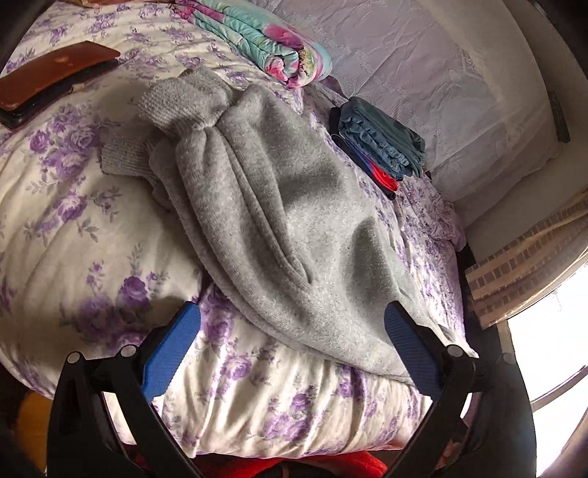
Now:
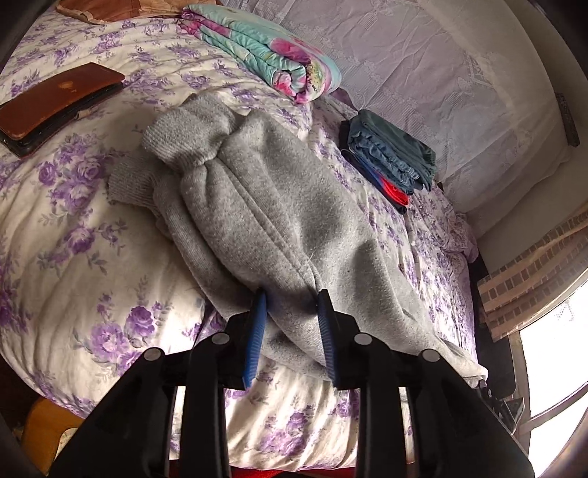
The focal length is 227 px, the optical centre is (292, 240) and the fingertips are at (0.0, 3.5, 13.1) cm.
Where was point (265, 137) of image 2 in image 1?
[263, 112]
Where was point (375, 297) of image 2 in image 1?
[375, 275]
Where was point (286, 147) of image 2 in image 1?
[286, 121]
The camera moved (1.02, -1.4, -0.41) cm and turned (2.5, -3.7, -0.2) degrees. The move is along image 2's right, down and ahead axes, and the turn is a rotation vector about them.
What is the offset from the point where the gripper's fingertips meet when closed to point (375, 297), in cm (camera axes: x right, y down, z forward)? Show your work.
Same point in image 1: (375, 275)
Lens distortion: too large to triangulate
Estimated depth ~ 17.9 cm
Right of the camera ~ 7.1 cm
Down from the camera ~ 4.8 cm
Offset = (right, down, depth) - fingertips = (7.1, 4.8, 17.9) - (0.0, 3.5, 13.1) = (7.1, 1.3, 4.8) cm
Between the fingers? no
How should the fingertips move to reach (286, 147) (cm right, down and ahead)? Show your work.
Same point in image 1: (286, 121)
Lens distortion: too large to triangulate
Estimated depth ~ 14.8 cm
Right of the camera ~ -0.4 cm
Down from the camera ~ -6.5 cm
Offset = (right, down, depth) - fingertips = (-0.4, -6.5, 14.8) - (0.0, 3.5, 13.1) = (-0.4, -10.0, 1.7) cm
Between the fingers? no
